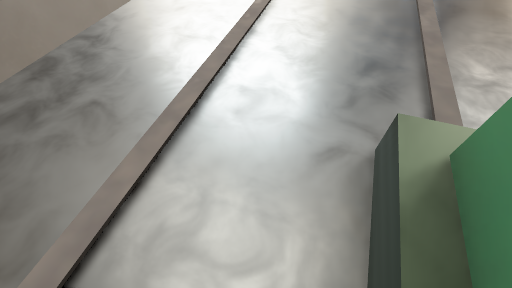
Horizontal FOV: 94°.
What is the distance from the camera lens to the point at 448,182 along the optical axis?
18.7 centimetres

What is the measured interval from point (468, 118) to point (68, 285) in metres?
0.469

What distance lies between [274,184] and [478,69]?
38.1cm

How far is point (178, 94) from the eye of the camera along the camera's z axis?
1.093ft

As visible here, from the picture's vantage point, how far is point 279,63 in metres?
0.392

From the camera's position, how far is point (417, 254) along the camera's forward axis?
6.11 inches

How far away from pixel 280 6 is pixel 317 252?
0.504 metres

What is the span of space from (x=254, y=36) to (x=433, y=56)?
29.8 cm

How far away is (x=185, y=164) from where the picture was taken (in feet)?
0.896

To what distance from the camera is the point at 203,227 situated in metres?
0.228

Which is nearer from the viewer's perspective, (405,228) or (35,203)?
(405,228)

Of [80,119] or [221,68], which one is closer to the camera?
[80,119]

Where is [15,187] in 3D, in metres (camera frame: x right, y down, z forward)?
(-0.259, 0.047, 0.258)

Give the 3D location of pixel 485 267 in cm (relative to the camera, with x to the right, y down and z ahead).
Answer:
(13.2, 7.1, 13.8)

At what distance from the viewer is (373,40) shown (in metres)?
0.431

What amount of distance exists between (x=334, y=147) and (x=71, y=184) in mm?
296

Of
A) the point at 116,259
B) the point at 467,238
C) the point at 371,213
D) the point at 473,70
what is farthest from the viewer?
the point at 473,70

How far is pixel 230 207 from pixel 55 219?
172 millimetres

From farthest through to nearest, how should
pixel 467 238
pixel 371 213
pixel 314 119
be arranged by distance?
pixel 314 119 > pixel 371 213 > pixel 467 238

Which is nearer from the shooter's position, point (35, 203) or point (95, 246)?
point (95, 246)

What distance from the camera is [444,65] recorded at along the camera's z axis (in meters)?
0.364

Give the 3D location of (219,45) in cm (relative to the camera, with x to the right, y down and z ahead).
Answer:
(-6.2, -16.8, 41.0)

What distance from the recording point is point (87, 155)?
11.15 inches
